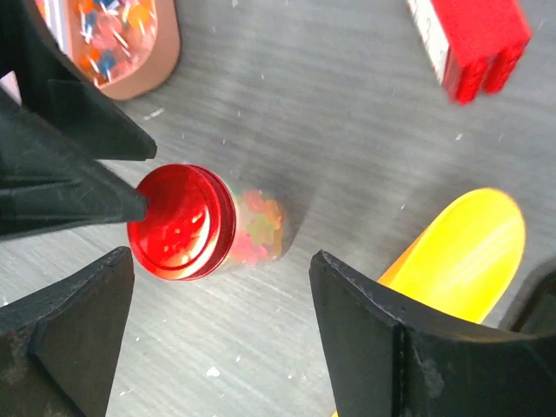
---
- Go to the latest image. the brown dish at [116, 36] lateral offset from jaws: Left: 103 millimeters.
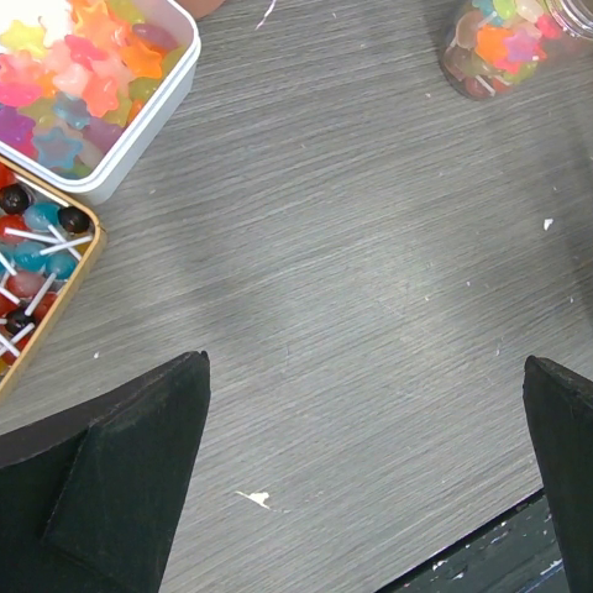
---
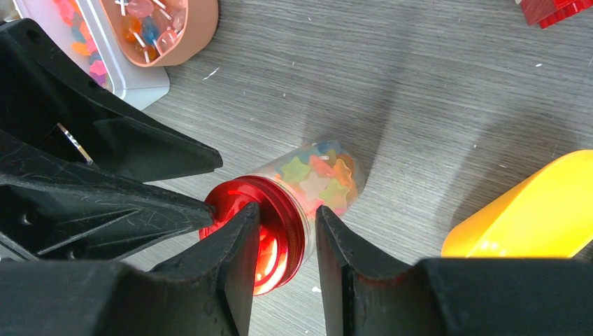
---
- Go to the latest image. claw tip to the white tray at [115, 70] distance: 231 millimeters.
